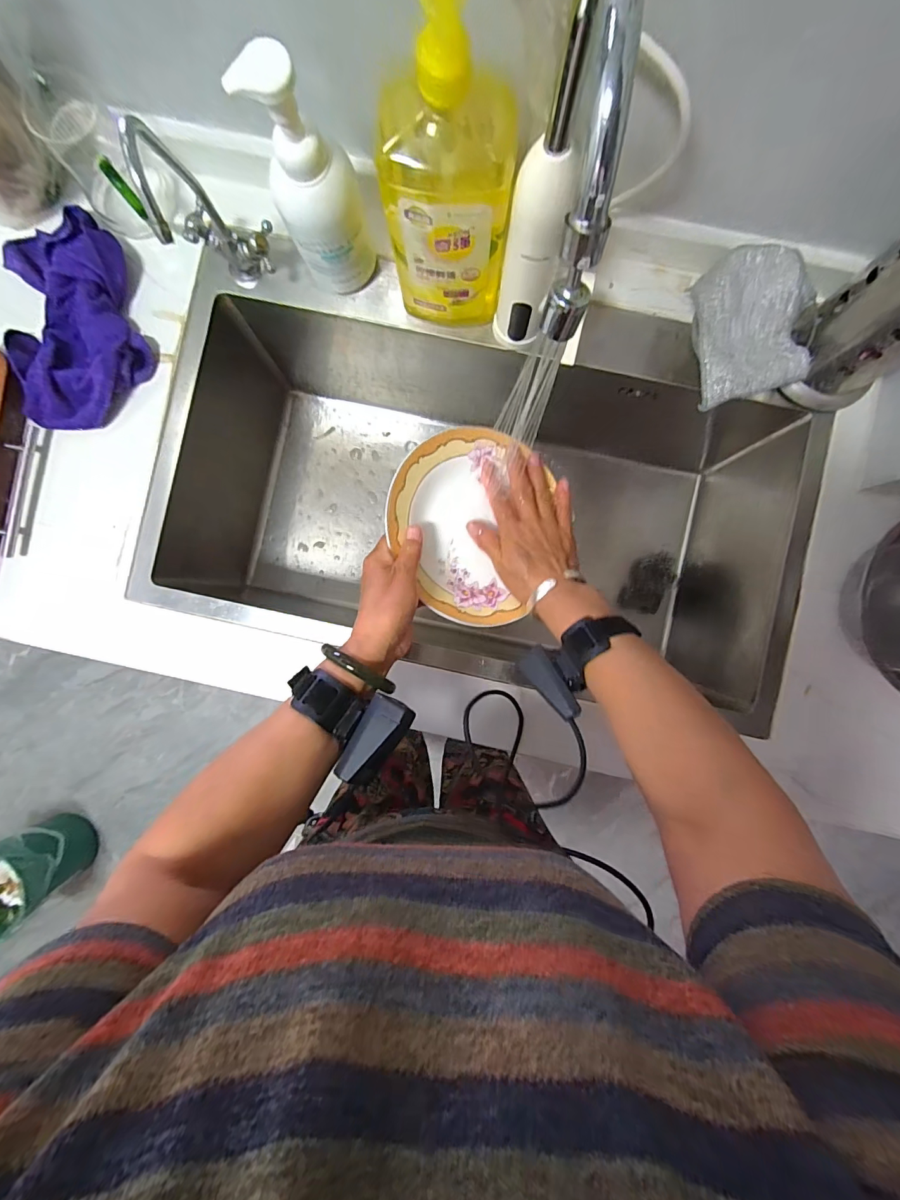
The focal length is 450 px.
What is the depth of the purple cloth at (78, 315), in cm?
49.5
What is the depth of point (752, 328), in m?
0.440
